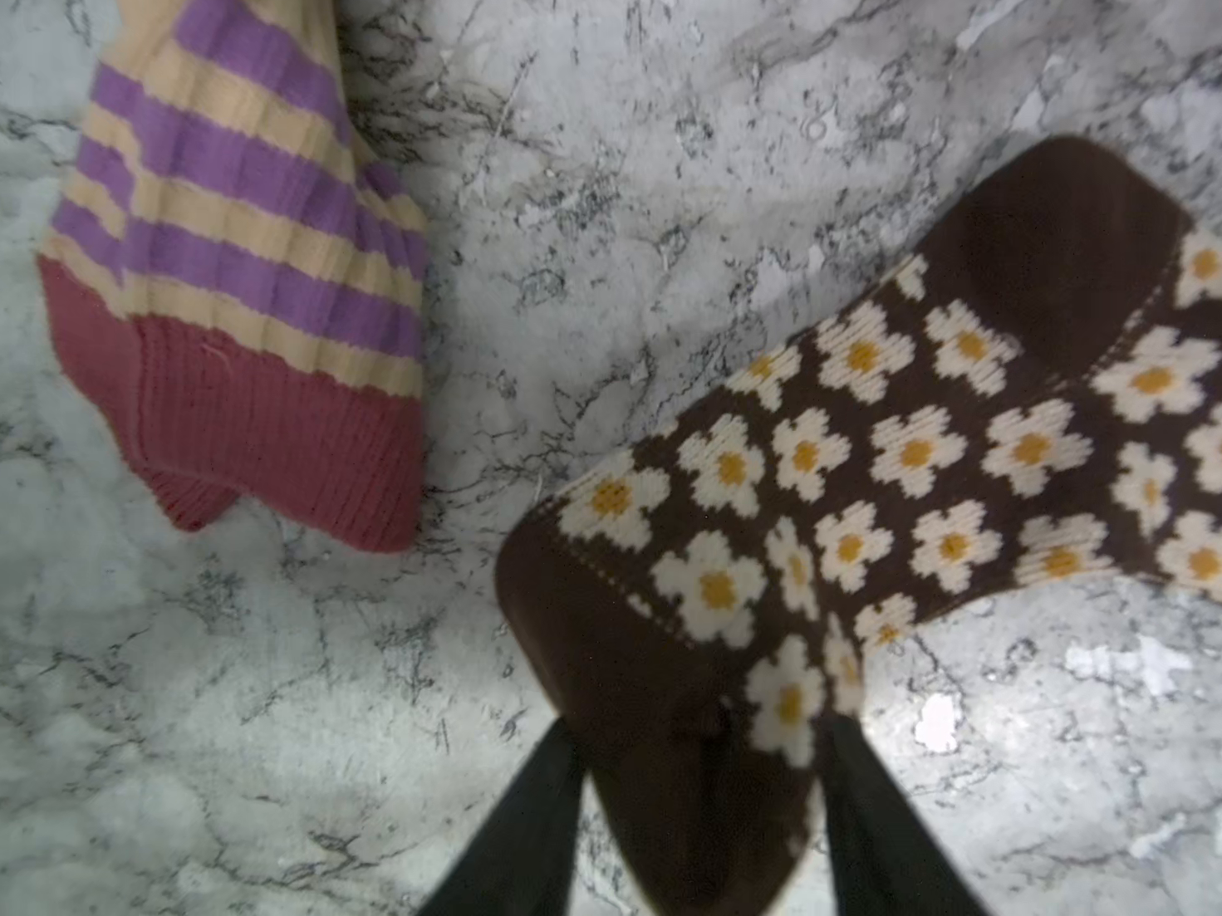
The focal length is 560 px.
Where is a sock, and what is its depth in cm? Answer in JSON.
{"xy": [238, 225], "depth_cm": 11.2}
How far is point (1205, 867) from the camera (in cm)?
12.8
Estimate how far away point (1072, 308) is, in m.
0.121
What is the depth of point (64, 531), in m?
0.181
